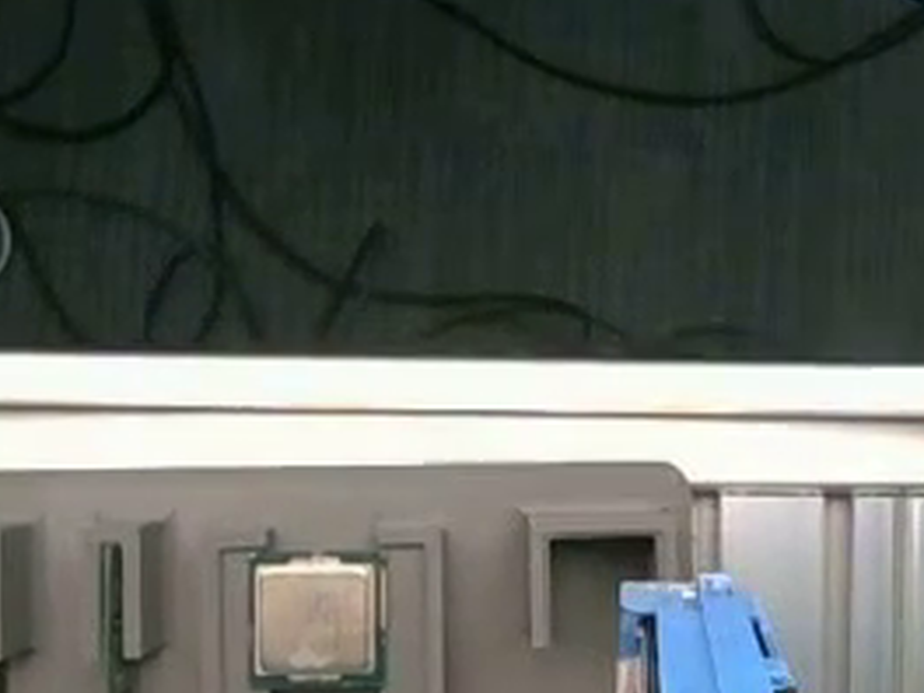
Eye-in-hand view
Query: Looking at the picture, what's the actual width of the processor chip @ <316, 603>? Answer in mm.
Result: 35 mm
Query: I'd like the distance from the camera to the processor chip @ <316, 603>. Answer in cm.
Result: 37.7 cm
